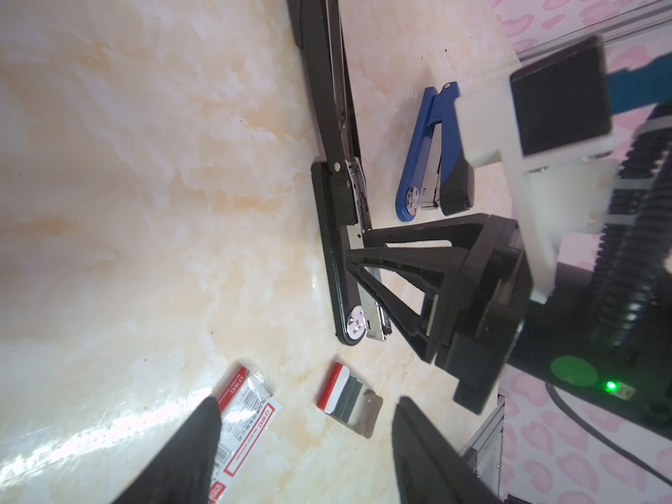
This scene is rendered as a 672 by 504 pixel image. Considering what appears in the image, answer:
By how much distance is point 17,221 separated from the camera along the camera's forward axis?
0.099 metres

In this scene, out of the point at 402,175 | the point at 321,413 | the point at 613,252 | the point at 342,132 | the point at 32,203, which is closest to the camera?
the point at 32,203

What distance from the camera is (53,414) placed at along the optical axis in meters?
0.111

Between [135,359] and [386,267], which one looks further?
[386,267]

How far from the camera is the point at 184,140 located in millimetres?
146

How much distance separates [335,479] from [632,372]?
0.237 m

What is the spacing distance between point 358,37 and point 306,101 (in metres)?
0.091

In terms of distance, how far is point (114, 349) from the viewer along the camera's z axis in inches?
4.98

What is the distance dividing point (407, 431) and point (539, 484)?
875 millimetres

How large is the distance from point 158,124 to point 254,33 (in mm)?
87

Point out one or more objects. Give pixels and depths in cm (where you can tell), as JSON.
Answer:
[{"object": "black stapler", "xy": [342, 244]}, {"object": "small flat tray", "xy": [352, 404], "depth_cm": 26.2}, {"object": "blue stapler", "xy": [432, 152], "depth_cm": 33.3}]

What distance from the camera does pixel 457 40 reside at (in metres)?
0.403

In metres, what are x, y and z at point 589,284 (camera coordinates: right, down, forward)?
(0.111, 0.014, 0.138)

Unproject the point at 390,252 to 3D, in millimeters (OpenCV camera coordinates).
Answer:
(32, 0, 176)

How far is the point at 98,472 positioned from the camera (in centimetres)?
12.4

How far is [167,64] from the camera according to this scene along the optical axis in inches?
5.40

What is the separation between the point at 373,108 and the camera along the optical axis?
0.271 m

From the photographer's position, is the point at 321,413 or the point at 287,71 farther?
the point at 321,413
